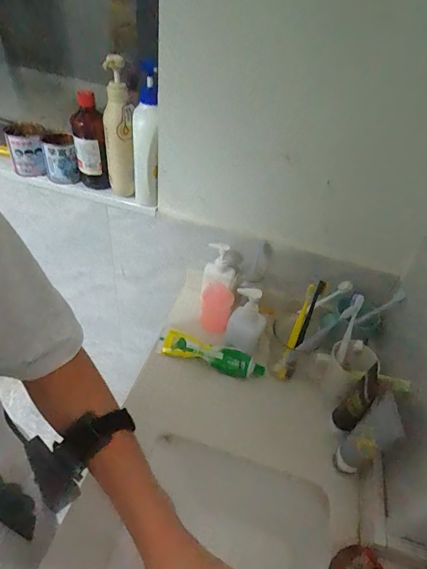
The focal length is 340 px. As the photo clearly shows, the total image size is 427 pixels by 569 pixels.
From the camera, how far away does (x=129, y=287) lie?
34.20 inches

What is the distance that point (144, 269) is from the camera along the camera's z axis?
82.4cm

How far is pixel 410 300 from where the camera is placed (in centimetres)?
57.9

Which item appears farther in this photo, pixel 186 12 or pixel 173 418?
pixel 173 418

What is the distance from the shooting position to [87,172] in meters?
0.69

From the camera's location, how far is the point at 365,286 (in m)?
0.67

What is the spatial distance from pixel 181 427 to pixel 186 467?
62mm

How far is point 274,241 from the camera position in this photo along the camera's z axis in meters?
0.68

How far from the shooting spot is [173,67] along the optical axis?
1.659ft

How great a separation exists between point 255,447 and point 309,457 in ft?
0.28

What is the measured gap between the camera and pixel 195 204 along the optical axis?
0.68 meters

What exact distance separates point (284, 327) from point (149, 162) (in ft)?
1.30

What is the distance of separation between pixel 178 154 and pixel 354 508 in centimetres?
62.4

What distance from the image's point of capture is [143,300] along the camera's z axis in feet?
2.88

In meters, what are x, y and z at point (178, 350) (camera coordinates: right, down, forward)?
(-0.066, 0.122, 0.641)

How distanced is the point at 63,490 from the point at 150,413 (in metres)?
0.24

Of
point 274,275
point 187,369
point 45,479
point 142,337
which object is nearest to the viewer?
point 45,479

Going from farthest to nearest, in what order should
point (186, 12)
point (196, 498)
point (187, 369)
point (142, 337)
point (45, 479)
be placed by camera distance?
point (142, 337) → point (187, 369) → point (196, 498) → point (186, 12) → point (45, 479)

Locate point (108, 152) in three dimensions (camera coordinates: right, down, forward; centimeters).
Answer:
(-20.4, -25.5, 66.6)

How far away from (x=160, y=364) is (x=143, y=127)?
16.93 inches

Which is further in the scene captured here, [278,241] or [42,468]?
[278,241]

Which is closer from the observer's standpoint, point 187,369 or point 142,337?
point 187,369

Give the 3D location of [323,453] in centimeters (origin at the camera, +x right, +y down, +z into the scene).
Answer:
(17.1, 26.2, 53.6)
